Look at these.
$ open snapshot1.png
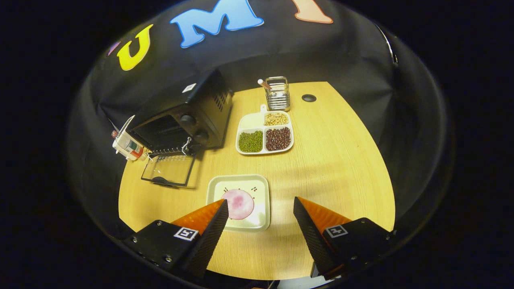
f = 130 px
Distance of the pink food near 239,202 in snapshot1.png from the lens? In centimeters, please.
About 26.4 centimeters
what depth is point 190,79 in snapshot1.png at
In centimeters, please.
About 34.4 centimeters
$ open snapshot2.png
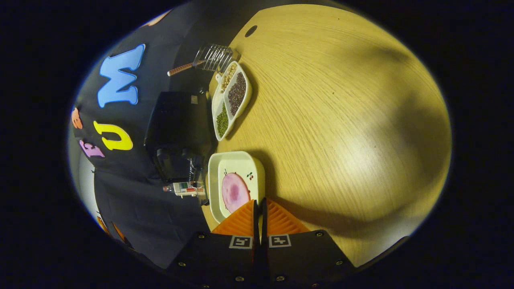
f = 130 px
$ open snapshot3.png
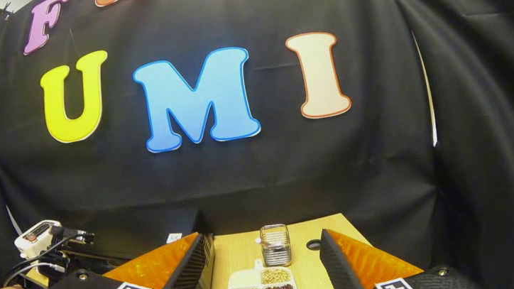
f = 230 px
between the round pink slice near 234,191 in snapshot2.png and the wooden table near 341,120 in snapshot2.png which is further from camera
The round pink slice
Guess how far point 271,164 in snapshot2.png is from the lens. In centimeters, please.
About 15.0 centimeters
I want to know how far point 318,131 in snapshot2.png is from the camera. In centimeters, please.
About 9.8 centimeters
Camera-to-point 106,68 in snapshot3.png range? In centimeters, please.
About 54.0 centimeters
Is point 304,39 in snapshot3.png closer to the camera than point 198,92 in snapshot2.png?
No
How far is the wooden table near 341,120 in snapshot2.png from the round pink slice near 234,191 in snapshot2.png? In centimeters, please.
About 17.7 centimeters
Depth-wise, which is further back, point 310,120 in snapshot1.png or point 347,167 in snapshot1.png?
Point 310,120 in snapshot1.png
